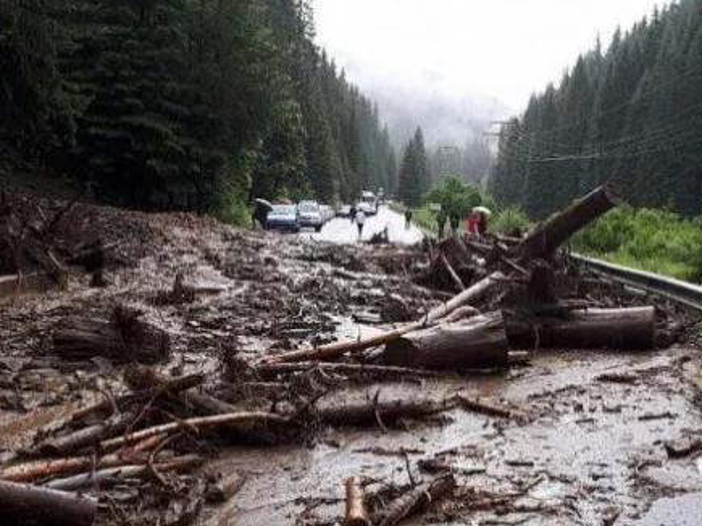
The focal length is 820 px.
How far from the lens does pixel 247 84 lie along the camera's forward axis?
34086mm

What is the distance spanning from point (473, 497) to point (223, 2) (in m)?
33.1

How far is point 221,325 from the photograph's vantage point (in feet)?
38.9

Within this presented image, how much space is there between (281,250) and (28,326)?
1513cm

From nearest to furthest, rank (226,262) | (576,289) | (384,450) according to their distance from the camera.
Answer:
1. (384,450)
2. (576,289)
3. (226,262)

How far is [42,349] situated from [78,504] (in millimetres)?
5620

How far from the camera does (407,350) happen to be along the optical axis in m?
8.56

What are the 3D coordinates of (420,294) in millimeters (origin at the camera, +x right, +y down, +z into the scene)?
(1328, 602, 15564)

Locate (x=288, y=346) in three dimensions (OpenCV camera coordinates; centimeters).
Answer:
(-74, 98, 972)

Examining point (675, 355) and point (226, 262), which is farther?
point (226, 262)

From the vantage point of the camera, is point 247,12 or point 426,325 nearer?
point 426,325

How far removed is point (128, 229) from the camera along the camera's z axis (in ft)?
70.2

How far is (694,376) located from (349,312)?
20.6ft

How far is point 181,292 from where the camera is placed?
47.5 ft

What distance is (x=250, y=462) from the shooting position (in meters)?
5.82

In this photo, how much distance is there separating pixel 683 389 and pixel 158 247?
607 inches

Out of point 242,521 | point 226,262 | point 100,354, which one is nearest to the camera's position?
point 242,521

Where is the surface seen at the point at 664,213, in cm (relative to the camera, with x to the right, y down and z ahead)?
(1719, -270, 4402)

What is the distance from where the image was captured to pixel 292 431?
634 cm

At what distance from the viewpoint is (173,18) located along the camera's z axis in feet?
105

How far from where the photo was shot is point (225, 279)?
18756 mm

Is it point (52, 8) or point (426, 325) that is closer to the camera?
point (426, 325)

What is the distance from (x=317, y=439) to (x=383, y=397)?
1.30 metres
